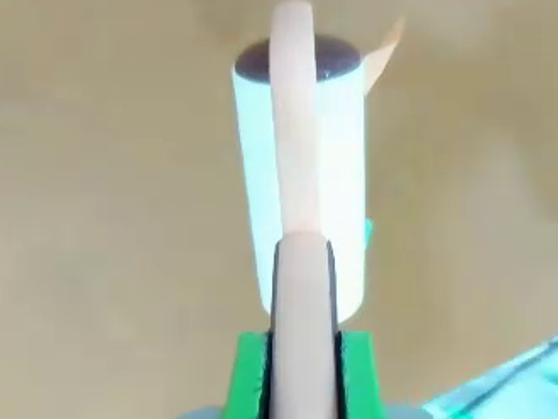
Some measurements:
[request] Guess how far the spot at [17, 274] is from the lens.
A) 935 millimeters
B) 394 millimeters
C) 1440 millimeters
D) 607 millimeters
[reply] B
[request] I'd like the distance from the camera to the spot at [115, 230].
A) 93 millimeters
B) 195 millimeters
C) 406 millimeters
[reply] C
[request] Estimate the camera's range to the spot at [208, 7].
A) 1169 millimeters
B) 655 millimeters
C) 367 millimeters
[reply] C
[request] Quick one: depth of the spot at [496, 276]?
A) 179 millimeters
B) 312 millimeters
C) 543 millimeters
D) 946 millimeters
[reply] C
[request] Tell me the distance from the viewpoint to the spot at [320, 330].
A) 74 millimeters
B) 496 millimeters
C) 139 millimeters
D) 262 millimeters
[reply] C
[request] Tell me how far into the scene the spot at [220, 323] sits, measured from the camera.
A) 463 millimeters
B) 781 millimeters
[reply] A
